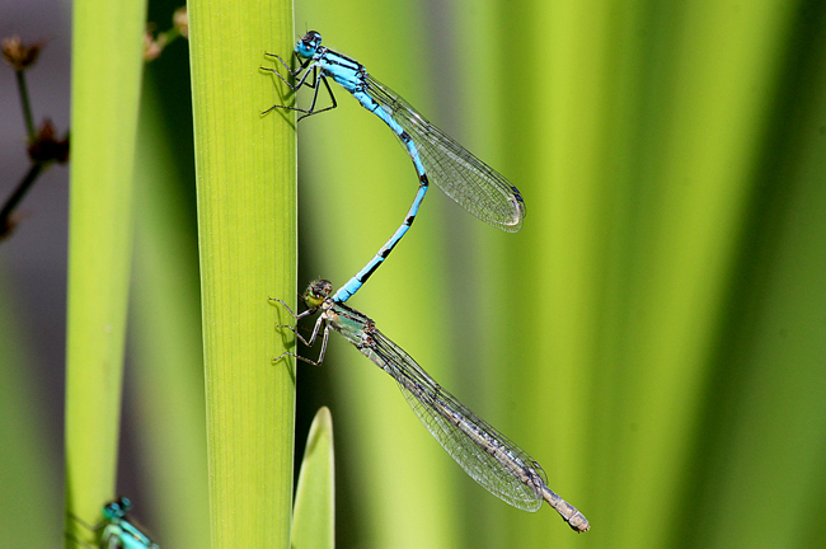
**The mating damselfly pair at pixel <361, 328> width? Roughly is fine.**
Around 2 cm

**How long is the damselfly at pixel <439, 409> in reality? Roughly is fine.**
Around 3 cm

